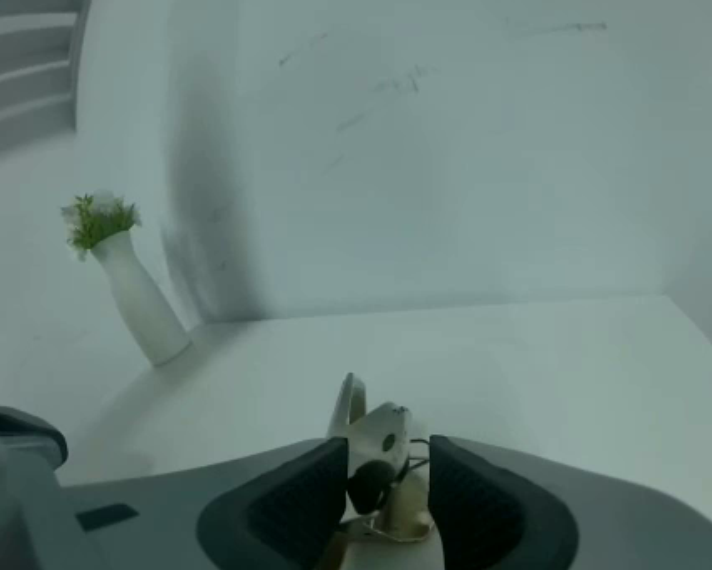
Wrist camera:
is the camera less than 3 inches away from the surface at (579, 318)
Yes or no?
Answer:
No.
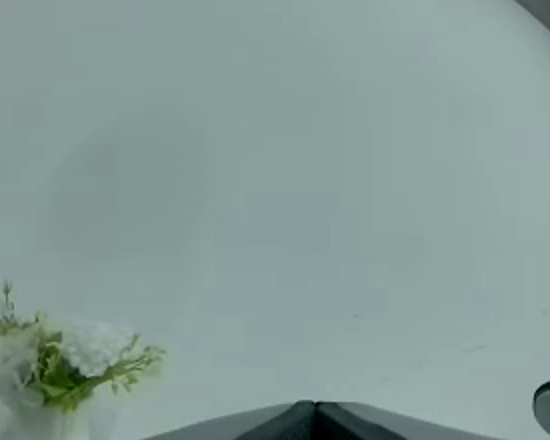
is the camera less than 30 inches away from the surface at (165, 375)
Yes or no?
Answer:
Yes.
